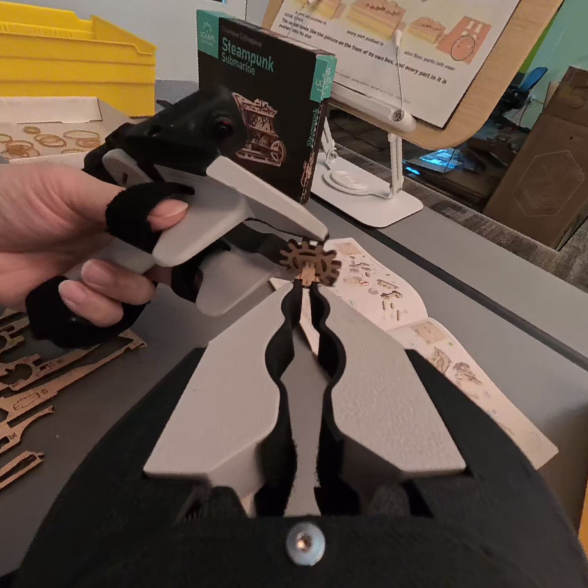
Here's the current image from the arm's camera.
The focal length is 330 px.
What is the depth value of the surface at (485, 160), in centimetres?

~287.3 centimetres

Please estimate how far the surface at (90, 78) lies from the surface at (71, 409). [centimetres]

~51.4 centimetres

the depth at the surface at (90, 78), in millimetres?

~518 millimetres

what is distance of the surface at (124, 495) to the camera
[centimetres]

~6.0 centimetres

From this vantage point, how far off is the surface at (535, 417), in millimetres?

~264 millimetres

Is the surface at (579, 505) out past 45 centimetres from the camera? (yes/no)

No

